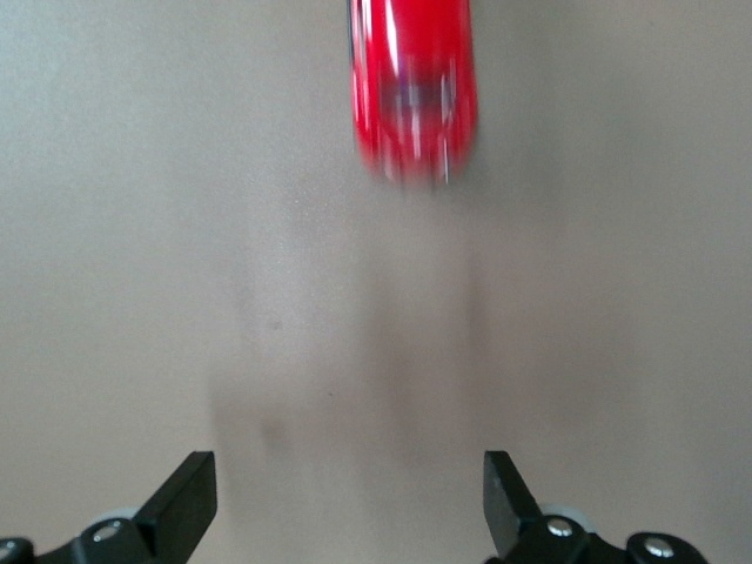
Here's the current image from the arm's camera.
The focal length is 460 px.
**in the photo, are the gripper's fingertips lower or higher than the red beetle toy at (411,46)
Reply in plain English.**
The gripper's fingertips are lower in the photo.

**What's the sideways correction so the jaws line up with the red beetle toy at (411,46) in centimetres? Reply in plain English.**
Just about 2.1 centimetres to the right.

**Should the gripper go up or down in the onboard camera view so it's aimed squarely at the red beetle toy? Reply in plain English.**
Shift up, then it points at the red beetle toy.

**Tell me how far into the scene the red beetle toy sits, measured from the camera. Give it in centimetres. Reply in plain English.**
Close to 14.5 centimetres.

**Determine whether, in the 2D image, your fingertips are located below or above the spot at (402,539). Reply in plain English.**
The fingertips appear above the spot at (402,539) in the 2D image.

